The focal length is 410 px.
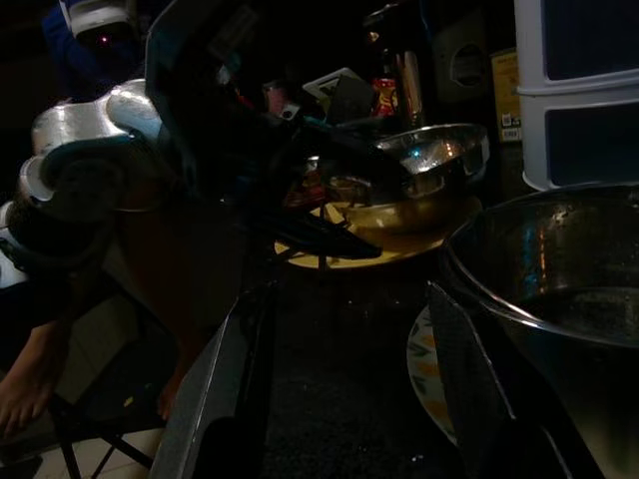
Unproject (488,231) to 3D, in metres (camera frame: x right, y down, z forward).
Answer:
(0.093, 0.003, 0.223)

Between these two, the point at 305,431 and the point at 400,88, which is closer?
the point at 305,431

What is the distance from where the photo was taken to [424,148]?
1.448 feet

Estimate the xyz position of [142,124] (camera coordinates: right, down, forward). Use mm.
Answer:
(-107, -60, 242)

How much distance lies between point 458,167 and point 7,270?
356mm

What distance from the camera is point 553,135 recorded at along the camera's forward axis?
15.02 inches

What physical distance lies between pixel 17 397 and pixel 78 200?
29.97 inches

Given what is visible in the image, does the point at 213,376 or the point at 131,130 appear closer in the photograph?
the point at 213,376

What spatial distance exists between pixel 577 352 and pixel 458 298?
65 millimetres

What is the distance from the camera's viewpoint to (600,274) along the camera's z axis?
22.7 centimetres

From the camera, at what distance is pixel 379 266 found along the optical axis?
344 millimetres

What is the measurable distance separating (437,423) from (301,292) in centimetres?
18.0

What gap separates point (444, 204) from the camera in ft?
1.17

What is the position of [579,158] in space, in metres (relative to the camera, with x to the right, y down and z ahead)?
(0.247, -0.063, 0.383)

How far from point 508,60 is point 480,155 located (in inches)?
13.58

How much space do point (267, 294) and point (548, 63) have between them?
0.38 metres

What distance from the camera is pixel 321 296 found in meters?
0.33

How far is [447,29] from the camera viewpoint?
0.62 meters

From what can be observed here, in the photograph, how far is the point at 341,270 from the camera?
34.7 cm

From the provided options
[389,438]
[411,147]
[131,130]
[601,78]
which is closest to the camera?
[389,438]

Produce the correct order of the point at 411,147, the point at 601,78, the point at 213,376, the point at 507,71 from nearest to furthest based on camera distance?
the point at 213,376 < the point at 601,78 < the point at 411,147 < the point at 507,71

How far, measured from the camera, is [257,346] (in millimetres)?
79

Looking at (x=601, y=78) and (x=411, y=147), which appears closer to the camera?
(x=601, y=78)
